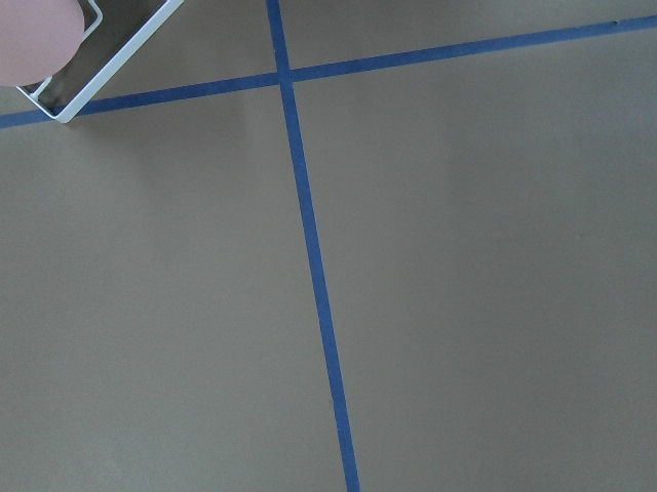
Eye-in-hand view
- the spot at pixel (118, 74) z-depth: 14 in
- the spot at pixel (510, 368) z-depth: 15 in
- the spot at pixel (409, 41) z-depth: 15 in
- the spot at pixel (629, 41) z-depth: 15 in
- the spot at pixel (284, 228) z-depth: 14 in
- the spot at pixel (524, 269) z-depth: 15 in
